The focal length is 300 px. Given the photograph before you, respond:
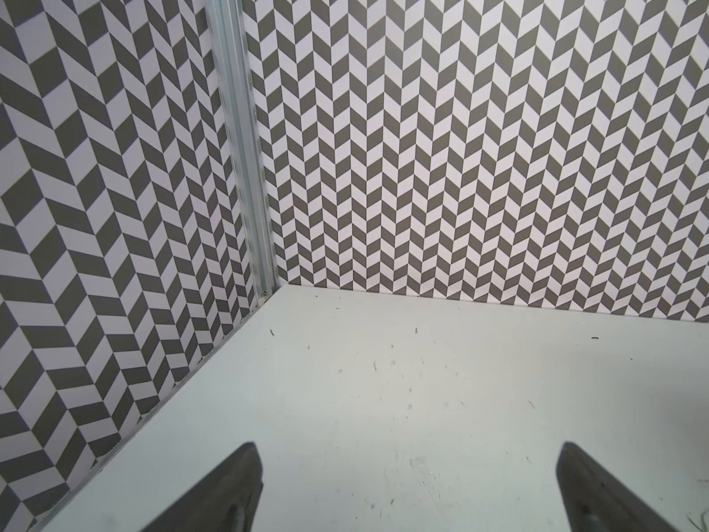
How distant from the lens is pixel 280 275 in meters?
0.592

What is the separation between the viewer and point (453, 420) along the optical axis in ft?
0.924

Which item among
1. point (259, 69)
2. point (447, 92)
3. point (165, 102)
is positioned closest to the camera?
point (165, 102)

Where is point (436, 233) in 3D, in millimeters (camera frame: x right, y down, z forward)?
(145, -52, 504)

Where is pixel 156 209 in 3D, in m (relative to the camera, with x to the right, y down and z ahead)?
(-0.218, -0.057, 0.360)

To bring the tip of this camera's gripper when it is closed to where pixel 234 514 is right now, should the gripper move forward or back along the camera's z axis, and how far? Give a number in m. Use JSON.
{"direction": "back", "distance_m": 0.020}

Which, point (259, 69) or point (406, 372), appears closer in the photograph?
point (406, 372)

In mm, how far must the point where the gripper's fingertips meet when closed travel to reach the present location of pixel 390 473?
182

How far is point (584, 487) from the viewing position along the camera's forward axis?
60 mm

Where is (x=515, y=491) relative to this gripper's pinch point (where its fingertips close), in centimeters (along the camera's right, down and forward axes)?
(11.8, 11.6, 12.7)

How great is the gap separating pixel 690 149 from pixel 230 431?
664 millimetres

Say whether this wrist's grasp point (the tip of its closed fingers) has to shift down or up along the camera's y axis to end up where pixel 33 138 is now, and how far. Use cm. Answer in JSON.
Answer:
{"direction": "up", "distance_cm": 14.3}

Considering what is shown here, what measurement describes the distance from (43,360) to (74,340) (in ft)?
0.077

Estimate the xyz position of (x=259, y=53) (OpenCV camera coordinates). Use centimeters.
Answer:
(-13.3, -28.7, 46.0)

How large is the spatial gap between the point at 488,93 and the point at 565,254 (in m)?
0.270

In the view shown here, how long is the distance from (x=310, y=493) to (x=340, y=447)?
0.041 meters

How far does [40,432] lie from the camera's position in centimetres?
26.6

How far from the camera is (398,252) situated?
53.0 centimetres

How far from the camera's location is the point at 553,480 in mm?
68

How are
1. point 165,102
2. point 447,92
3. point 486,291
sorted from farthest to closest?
1. point 486,291
2. point 447,92
3. point 165,102

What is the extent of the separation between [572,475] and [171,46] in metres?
0.485

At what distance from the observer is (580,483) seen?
61mm

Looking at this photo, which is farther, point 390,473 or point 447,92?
point 447,92

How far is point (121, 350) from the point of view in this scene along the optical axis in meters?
0.330

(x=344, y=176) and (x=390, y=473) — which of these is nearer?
(x=390, y=473)

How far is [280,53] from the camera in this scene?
0.457 meters

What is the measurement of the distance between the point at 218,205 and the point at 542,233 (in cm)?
50.8
